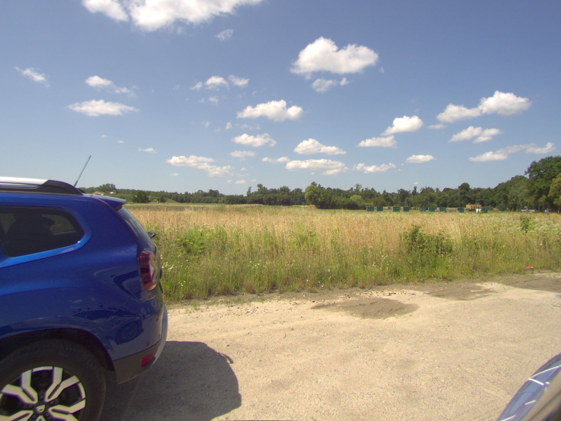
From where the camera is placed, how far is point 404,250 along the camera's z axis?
826 cm

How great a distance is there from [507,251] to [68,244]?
11.0 m

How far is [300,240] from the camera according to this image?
8945 mm

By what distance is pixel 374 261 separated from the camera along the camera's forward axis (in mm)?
7389

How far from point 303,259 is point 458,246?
5450 mm

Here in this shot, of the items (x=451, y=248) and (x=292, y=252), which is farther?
(x=451, y=248)

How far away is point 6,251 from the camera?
6.62 ft

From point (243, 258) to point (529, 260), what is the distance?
7525mm

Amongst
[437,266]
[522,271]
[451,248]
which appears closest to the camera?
[437,266]

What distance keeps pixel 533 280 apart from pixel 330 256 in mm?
4420

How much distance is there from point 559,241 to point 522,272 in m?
2.95

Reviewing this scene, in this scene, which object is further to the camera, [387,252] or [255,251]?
[387,252]

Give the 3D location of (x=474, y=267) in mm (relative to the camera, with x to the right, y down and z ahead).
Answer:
(4693, 1334, 8759)

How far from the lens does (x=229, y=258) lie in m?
7.32

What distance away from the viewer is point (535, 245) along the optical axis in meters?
10.2

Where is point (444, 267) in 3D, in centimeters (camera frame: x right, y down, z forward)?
(373, 125, 818)

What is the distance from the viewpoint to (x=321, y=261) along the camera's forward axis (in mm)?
7334

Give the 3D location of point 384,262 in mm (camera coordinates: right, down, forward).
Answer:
(2244, 1096, 7733)

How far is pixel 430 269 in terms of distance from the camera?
8.10 metres

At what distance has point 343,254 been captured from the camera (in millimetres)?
7998

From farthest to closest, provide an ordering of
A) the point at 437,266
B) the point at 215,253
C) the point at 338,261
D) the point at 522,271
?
the point at 522,271, the point at 437,266, the point at 338,261, the point at 215,253

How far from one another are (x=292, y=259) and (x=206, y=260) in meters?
1.83

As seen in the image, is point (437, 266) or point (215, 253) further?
point (437, 266)
